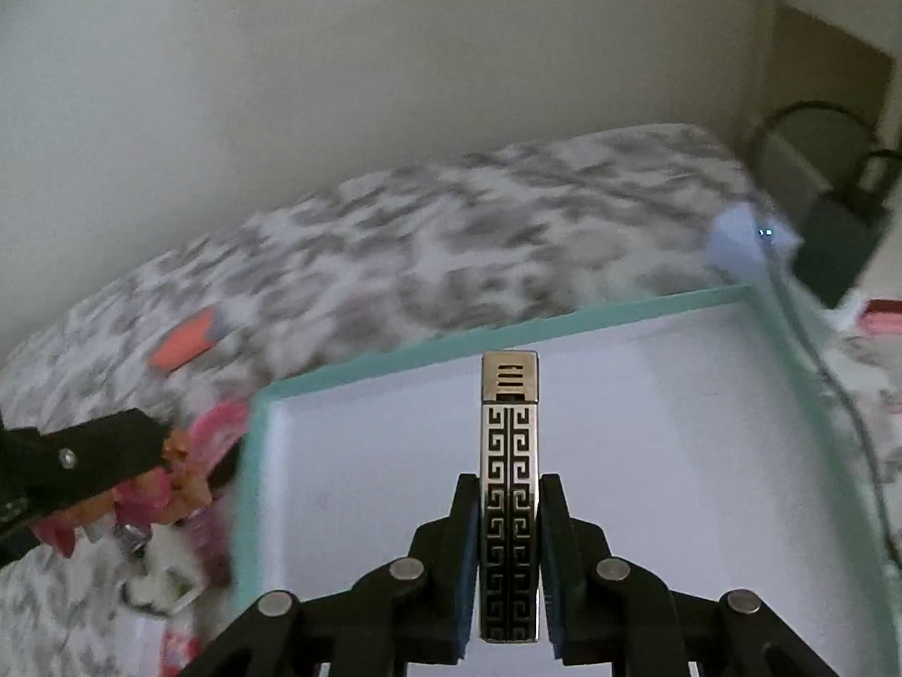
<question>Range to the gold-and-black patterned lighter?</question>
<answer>110 mm</answer>
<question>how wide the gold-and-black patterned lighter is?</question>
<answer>14 mm</answer>
